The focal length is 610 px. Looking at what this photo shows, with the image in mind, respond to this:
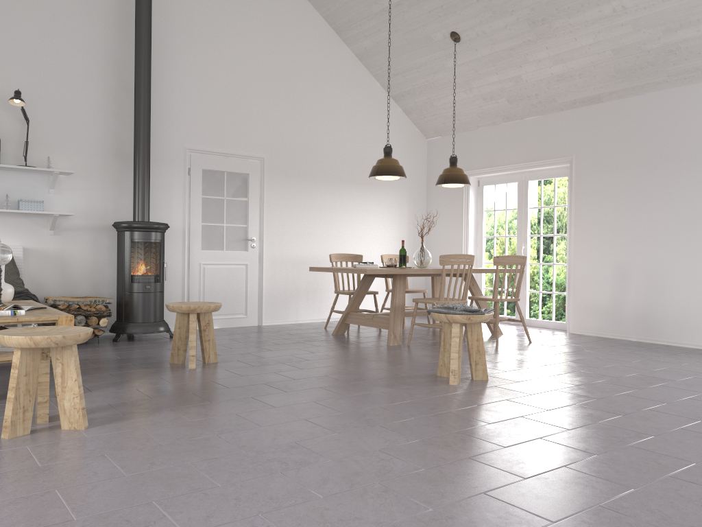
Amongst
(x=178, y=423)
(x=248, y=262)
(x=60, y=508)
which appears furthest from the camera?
(x=248, y=262)

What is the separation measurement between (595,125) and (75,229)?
5770 mm

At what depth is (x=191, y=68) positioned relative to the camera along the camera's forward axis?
22.7 ft

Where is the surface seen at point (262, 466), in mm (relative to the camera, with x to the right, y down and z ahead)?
(-361, 827, 2474)

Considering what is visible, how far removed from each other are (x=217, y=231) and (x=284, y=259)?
3.15ft

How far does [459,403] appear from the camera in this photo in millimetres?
3614

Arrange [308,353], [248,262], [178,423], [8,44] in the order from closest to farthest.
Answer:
[178,423]
[308,353]
[8,44]
[248,262]

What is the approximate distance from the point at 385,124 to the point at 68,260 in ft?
15.1

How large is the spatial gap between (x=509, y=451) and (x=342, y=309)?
559 cm

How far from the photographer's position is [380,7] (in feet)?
23.9

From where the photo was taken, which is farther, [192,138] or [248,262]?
[248,262]

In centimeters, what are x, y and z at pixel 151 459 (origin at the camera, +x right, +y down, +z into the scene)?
(-83, 82, 255)

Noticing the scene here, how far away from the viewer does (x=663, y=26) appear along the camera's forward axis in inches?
225

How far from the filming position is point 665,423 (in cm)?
323

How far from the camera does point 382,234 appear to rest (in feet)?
28.3

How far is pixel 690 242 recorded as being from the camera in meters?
6.09

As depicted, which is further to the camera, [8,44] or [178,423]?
[8,44]

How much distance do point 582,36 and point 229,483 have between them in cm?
580

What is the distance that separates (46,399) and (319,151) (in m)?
5.48

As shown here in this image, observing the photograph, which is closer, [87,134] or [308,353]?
[308,353]

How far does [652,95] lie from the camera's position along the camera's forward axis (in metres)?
6.40

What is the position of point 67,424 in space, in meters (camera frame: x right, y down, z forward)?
(-1.38, 0.78, 2.96)

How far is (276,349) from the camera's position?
5.59 meters
